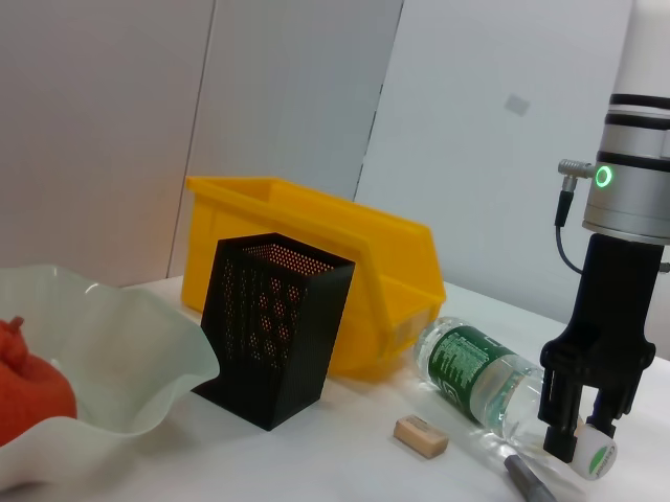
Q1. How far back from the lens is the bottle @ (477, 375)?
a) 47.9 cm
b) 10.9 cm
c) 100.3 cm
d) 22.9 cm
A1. a

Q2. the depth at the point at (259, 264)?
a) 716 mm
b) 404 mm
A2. b

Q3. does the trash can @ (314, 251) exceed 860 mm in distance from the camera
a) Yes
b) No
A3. b

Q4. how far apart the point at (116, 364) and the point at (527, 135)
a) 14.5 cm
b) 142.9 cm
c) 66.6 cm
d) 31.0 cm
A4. c

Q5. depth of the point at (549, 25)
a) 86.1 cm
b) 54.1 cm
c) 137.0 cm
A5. a

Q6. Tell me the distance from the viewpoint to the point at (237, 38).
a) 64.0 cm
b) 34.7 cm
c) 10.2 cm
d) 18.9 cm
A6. a

